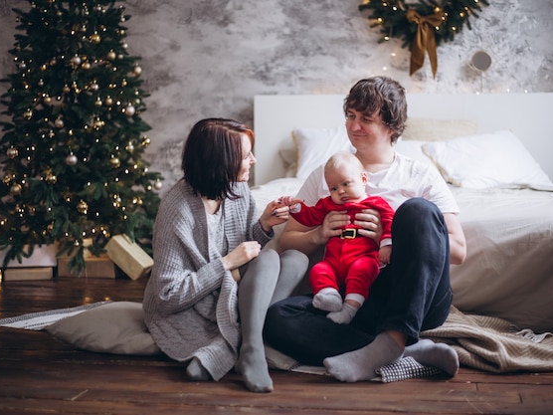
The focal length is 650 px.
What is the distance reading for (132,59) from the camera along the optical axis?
3888mm

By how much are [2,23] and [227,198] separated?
3316 millimetres

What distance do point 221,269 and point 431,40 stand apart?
2846mm

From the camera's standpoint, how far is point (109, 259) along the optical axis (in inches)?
152

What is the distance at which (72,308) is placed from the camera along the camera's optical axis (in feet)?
9.61

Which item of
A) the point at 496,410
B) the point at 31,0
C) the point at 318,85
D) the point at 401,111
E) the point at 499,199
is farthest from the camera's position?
the point at 318,85

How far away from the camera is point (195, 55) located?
4.58m

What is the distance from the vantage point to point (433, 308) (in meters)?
1.92

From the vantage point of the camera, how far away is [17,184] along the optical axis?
3.70 m

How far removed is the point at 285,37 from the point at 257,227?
257 centimetres

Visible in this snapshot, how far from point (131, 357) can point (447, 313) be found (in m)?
1.01

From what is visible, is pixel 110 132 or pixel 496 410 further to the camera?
pixel 110 132

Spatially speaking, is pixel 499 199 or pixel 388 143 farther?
pixel 499 199

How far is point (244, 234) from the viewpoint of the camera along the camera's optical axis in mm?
2201

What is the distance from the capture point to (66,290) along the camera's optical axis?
11.2ft

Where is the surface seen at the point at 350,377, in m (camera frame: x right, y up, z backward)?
(0.21, -0.47, -1.81)

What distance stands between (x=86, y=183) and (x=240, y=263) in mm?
2052

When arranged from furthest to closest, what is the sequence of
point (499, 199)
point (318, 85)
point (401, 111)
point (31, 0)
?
point (318, 85) > point (31, 0) > point (499, 199) > point (401, 111)

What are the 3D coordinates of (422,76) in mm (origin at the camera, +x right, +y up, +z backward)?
(976, 879, -4368)

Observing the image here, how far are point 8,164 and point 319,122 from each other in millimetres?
1948

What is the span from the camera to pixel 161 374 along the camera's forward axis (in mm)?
1928

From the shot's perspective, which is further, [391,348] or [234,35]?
[234,35]

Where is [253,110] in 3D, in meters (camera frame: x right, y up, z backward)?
(-0.16, 0.68, -4.59)
